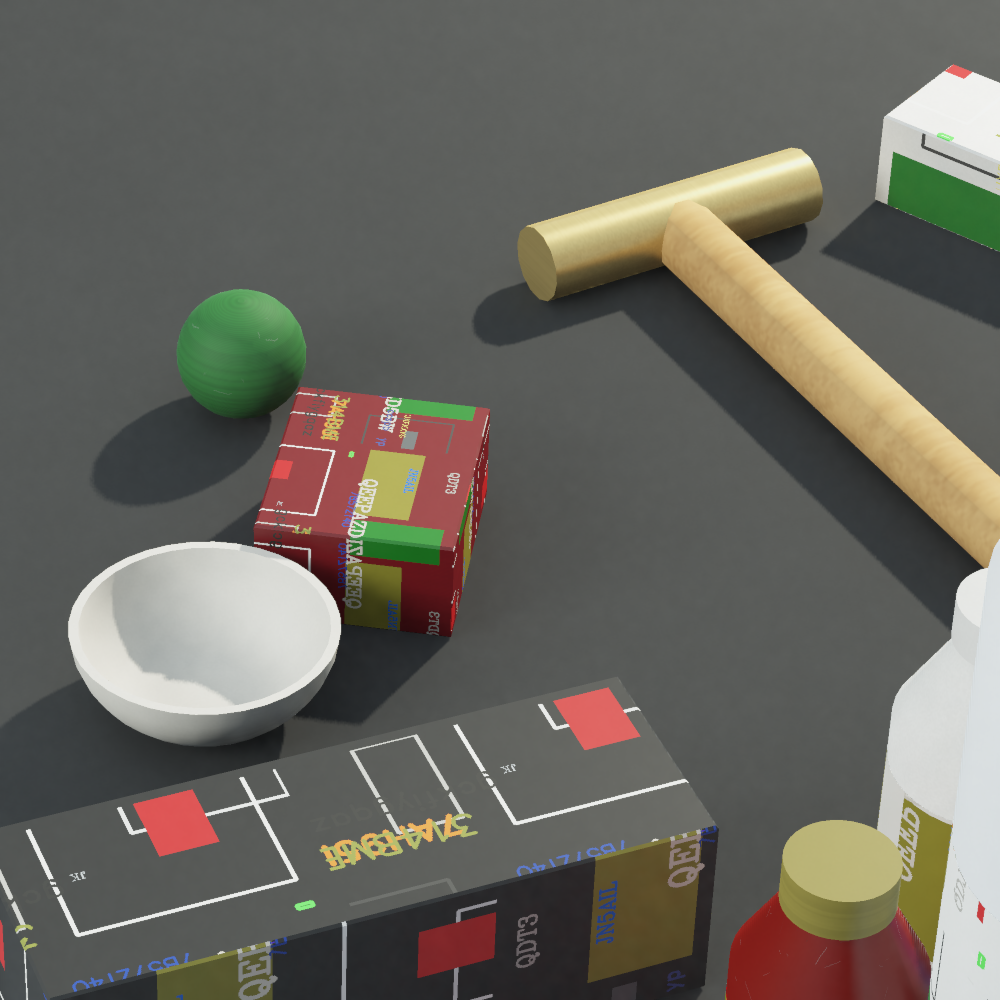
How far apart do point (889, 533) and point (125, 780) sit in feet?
0.885

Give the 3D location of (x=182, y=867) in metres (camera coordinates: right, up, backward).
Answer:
(-0.085, -0.098, -1.075)

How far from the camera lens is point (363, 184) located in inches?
57.16

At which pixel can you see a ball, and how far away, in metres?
[241,354], 1.308 metres

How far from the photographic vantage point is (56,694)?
1.223 m

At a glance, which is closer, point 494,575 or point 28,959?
point 28,959

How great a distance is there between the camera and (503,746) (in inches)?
44.01

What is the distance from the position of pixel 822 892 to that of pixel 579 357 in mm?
409

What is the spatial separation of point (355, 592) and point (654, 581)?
3.90 inches

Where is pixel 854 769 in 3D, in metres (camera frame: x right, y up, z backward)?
(0.106, -0.081, -1.208)

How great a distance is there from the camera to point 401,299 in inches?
54.93

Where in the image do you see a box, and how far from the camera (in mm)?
(379, 504), 1245 mm

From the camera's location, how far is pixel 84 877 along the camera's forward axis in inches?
42.14

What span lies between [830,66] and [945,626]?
13.15 inches

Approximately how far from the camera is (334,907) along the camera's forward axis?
3.492ft

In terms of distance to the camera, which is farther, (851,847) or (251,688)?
(251,688)

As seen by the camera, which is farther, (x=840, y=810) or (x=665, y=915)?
(x=840, y=810)

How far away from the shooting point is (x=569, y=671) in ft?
4.068

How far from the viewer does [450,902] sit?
107.1 centimetres
